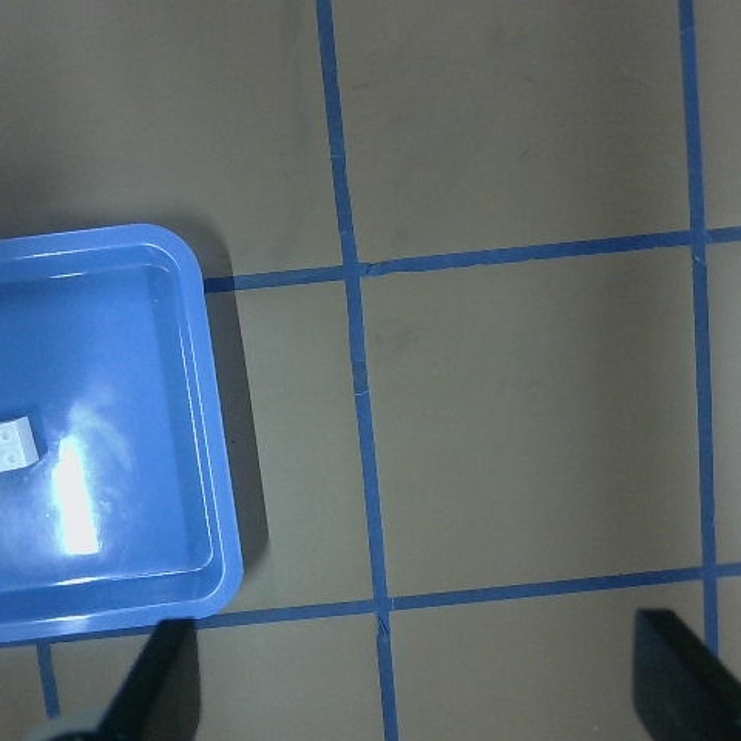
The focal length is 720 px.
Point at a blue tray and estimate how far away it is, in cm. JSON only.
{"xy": [74, 332], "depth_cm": 49.3}
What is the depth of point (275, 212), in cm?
48.7
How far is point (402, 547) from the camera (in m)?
0.514
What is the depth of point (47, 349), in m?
0.494
